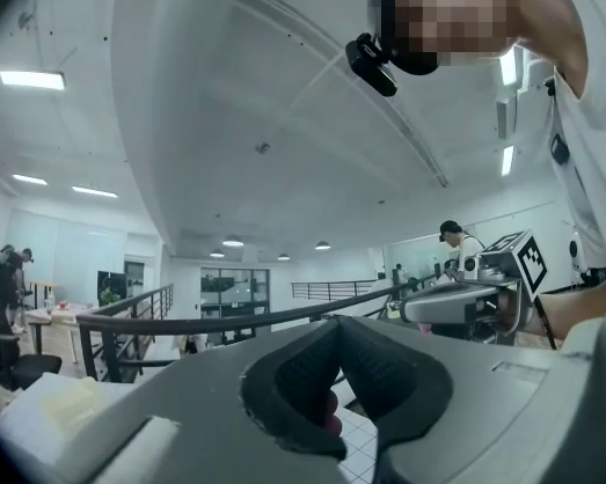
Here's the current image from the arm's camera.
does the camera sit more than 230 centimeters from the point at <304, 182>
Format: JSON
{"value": true}
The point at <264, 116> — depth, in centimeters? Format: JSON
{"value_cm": 213.8}
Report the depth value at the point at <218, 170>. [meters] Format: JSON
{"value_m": 3.162}
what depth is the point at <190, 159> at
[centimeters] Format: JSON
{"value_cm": 278.6}
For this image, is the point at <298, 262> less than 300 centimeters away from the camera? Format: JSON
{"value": false}
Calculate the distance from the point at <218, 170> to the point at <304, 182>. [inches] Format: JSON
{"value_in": 69.4}
